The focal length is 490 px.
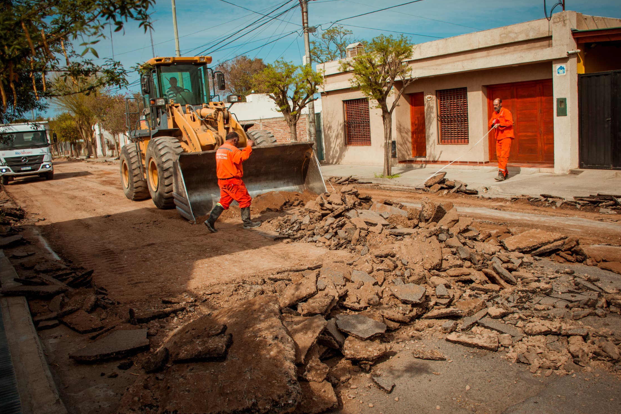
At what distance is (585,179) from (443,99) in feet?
19.6

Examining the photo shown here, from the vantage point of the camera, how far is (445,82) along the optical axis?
1612 cm

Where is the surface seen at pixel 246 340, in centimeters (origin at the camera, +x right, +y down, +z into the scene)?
(-48, 101, 365)

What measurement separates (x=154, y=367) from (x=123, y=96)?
38.6 m

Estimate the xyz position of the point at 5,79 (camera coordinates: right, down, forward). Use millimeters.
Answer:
(-1937, -808, 3177)

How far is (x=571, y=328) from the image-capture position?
161 inches

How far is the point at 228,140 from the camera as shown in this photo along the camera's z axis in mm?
8628

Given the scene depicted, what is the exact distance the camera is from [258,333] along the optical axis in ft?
12.2

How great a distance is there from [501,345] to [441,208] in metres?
3.53

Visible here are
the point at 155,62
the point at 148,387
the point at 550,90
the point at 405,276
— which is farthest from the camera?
the point at 550,90

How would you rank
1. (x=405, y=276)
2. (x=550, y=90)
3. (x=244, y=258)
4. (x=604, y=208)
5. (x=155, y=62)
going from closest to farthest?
(x=405, y=276), (x=244, y=258), (x=604, y=208), (x=155, y=62), (x=550, y=90)

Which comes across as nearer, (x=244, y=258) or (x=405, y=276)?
(x=405, y=276)

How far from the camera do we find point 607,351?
3724 mm

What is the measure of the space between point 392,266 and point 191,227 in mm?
4824

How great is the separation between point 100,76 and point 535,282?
17.0ft

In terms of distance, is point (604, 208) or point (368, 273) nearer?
point (368, 273)

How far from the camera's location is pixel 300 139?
74.4 feet

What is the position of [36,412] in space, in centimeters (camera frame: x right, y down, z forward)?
(-170, 128, 306)

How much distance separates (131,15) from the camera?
10.5 feet

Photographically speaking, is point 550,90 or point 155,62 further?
point 550,90

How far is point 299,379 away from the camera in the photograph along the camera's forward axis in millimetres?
3528

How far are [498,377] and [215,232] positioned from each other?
19.5 ft

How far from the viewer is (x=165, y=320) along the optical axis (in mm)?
4895
